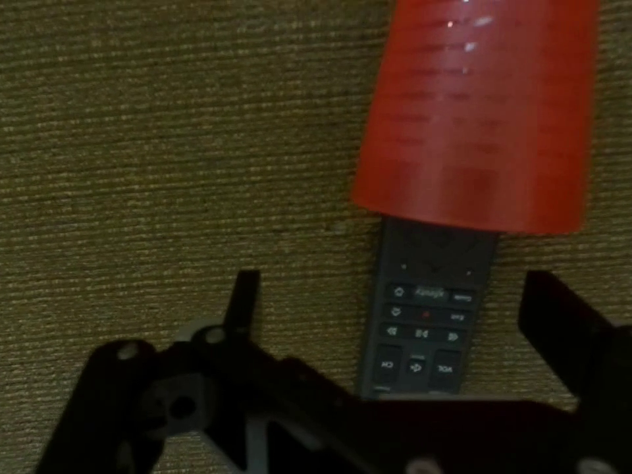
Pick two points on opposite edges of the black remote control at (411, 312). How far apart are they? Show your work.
Physical span ≈ 4.2 cm
Endpoints: (371, 306), (474, 322)
Apparent span = √((474 - 371)² + (322 - 306)²) = 104 px
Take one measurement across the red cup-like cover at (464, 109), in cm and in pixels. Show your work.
Physical span ≈ 6.6 cm
Endpoints: (372, 104), (590, 118)
Apparent span = √((590 - 372)² + (118 - 104)²) = 218 px
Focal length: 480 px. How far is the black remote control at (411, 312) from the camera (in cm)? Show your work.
Depth = focal length × physical span / apparent span = 480 × 4.2 / 104 = 19.4 cm
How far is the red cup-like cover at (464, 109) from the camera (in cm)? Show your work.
Depth = focal length × physical span / apparent span = 480 × 6.6 / 218 = 14.5 cm
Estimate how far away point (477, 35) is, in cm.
13.7
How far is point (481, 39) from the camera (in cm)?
13.7
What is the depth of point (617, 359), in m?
0.100
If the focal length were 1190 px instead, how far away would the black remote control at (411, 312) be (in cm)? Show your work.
Depth = focal length × physical span / apparent span = 1190 × 4.2 / 104 = 48.1 cm
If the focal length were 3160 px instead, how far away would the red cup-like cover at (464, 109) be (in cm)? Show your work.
Depth = focal length × physical span / apparent span = 3160 × 6.6 / 218 = 95.7 cm
